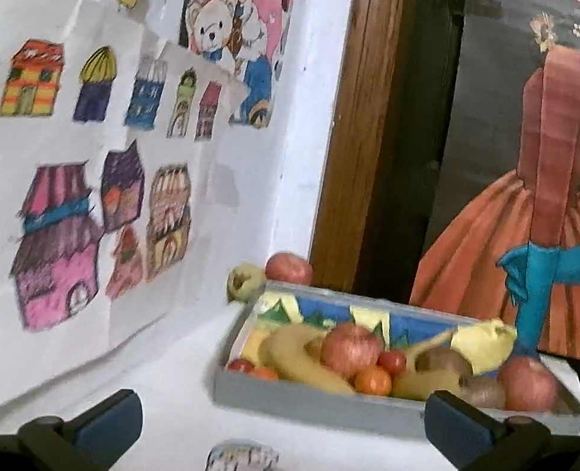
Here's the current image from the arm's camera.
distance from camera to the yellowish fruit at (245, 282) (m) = 0.569
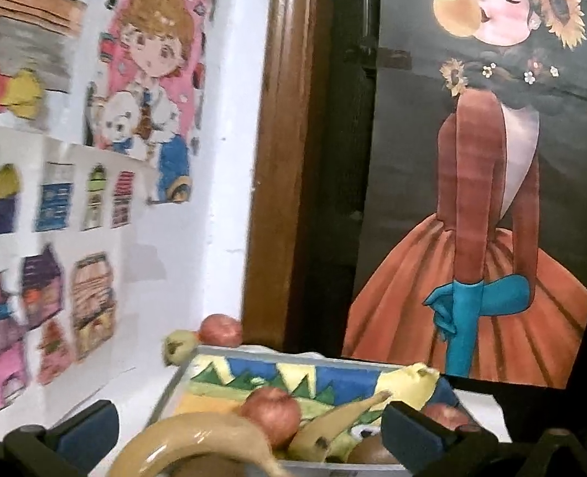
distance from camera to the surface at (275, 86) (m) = 0.641
